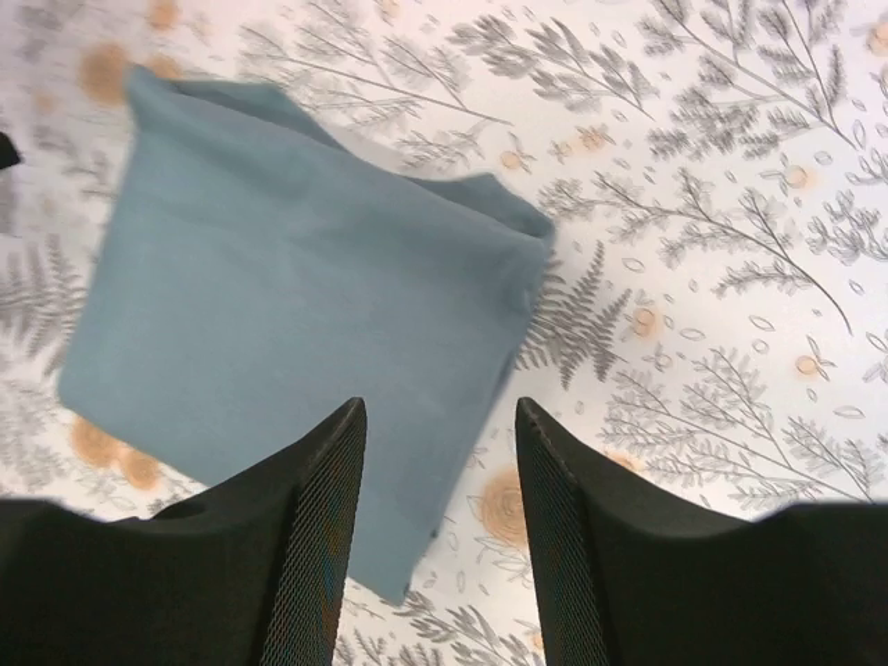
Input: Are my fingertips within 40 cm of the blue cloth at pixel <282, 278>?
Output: yes
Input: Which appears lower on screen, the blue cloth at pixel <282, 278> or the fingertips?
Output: the fingertips
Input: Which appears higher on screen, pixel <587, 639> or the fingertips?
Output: the fingertips
